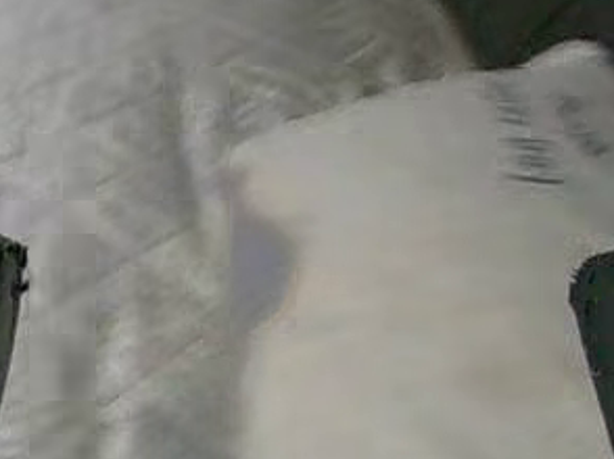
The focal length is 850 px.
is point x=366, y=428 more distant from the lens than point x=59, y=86 no
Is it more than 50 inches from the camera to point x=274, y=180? no
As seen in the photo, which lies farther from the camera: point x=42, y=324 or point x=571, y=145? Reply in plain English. Point x=42, y=324 is further away.
